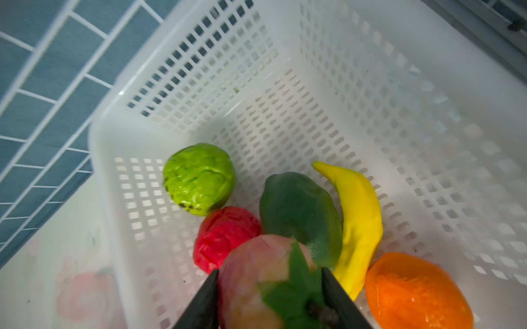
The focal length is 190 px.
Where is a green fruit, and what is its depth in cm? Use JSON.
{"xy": [198, 172], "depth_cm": 18.5}
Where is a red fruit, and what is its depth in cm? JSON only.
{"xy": [231, 225], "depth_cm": 17.2}
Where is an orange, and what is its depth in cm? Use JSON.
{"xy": [414, 296], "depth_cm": 12.2}
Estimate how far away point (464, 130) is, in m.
0.098
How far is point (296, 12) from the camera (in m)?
0.182
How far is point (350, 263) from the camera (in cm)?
15.6
